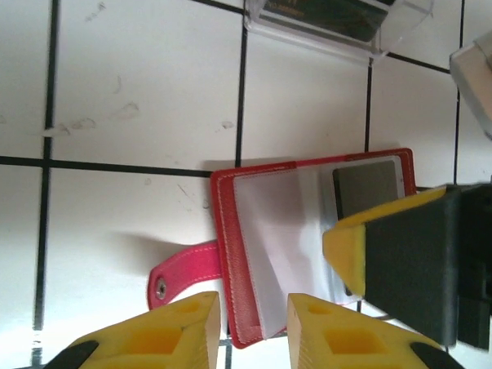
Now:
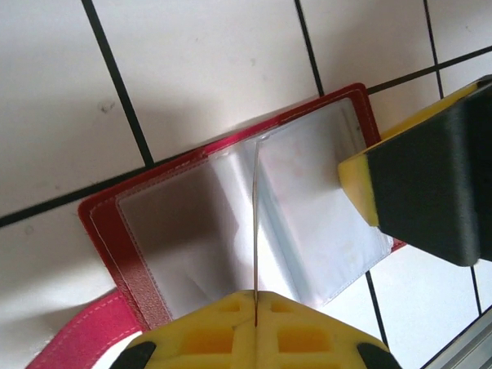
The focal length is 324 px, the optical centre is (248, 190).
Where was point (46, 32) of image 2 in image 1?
[214, 69]
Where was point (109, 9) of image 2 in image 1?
[253, 70]
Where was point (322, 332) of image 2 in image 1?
on the gripper
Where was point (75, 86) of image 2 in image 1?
[215, 105]
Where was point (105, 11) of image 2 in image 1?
[251, 70]
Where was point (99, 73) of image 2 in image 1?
[232, 103]
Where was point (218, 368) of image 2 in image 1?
on the gripper
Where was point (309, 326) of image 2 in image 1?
on the gripper
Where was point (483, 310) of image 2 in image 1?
out of view
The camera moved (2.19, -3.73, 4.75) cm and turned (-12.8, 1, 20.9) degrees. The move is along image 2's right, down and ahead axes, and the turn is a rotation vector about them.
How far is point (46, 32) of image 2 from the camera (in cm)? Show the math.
Match in image 1: (214, 69)
Lens distortion: small
Without the rotation = (214, 69) rotated by (12.8, -1, -20.9) degrees = (144, 3)
Disparity in x = 144 - 46 = 98 px
Pixels from centre = 144 - 248 = -104 px
Depth = (focal length * move right - pixels from centre * move ahead) / disparity = (324 * 2.19 - (-104) * 4.75) / 98 = (709.56 - (-494)) / 98 = 1203.56 / 98 = 12.3 cm
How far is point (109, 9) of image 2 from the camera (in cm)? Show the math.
Match in image 1: (253, 70)
Lens distortion: small
Without the rotation = (253, 70) rotated by (12.8, -1, -20.9) degrees = (185, -12)
Disparity in x = 185 - 109 = 76 px
Pixels from centre = 185 - 248 = -63 px
Depth = (focal length * move right - pixels from centre * move ahead) / disparity = (324 * 2.19 - (-63) * 4.75) / 76 = (709.56 - (-299.25)) / 76 = 1008.81 / 76 = 13.3 cm
